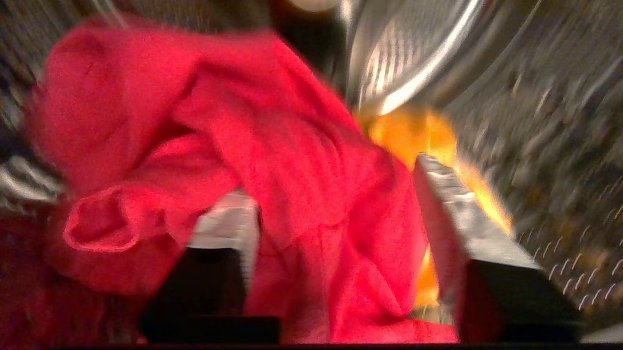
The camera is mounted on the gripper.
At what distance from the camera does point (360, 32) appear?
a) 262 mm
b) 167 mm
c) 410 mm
c
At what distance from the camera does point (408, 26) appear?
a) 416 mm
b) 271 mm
a
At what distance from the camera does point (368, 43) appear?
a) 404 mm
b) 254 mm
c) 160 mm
a
